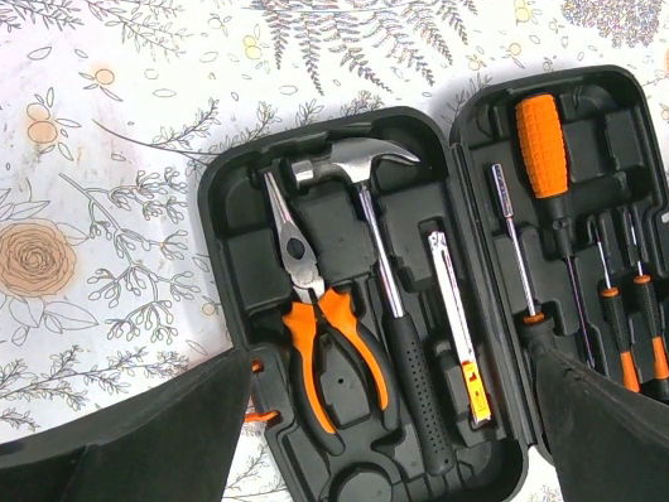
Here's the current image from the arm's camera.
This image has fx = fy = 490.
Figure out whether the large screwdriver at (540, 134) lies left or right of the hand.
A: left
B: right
B
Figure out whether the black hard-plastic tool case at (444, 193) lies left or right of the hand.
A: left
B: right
B
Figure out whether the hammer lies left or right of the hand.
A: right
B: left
B
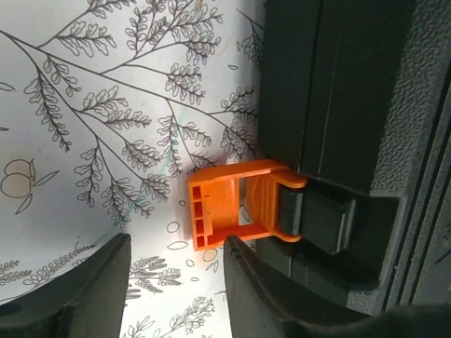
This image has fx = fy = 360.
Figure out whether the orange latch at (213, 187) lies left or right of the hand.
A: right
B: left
A
